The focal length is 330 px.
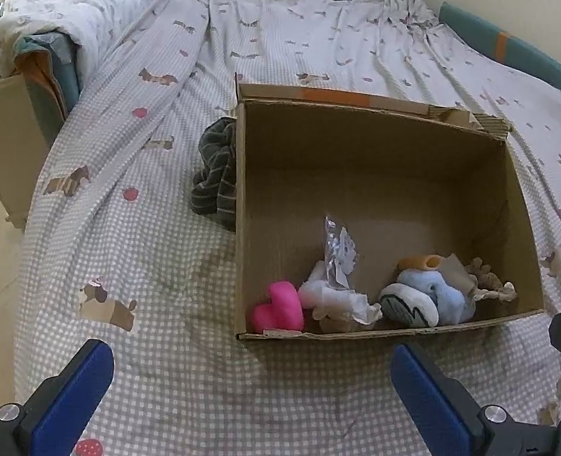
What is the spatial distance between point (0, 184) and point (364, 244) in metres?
0.977

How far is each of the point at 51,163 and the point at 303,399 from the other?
1.569 feet

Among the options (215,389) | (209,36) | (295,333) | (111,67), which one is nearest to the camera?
(295,333)

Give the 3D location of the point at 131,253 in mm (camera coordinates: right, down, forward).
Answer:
(-158, 26, 326)

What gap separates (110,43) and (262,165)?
52.7cm

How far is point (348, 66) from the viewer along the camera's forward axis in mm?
772

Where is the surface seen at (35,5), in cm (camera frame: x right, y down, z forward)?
(-48.5, -47.4, 42.5)

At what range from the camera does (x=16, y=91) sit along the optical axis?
51.3cm

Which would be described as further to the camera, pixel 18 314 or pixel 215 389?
pixel 18 314

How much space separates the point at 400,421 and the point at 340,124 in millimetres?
264

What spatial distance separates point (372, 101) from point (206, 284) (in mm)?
347

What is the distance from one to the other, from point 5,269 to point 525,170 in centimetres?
143.5

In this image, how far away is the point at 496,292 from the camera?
11.06 inches

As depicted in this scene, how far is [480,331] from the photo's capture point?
287mm

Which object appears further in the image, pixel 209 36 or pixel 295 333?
pixel 209 36

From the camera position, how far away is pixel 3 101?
0.519 metres

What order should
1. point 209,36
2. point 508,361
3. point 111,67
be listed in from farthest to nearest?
point 209,36, point 111,67, point 508,361

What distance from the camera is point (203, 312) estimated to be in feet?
0.962

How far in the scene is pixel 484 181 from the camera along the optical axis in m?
0.335

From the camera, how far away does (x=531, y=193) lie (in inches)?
18.01

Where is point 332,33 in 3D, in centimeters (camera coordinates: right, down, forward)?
(19.6, -68.2, 101.6)

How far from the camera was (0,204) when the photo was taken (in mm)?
1002

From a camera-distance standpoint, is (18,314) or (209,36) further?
(209,36)
